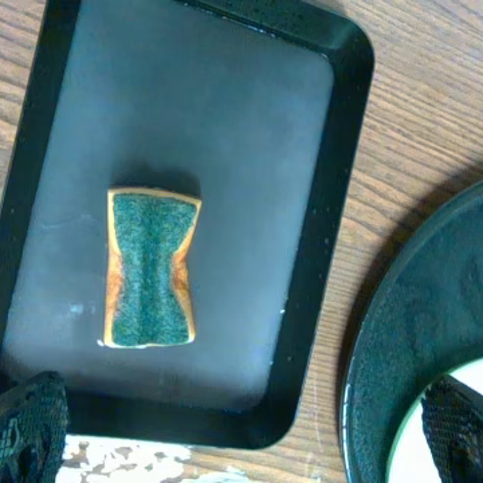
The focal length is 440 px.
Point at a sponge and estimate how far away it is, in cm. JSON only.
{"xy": [152, 213], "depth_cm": 24.8}
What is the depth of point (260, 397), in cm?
30.8
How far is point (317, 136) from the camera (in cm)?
30.6
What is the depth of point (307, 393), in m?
0.32
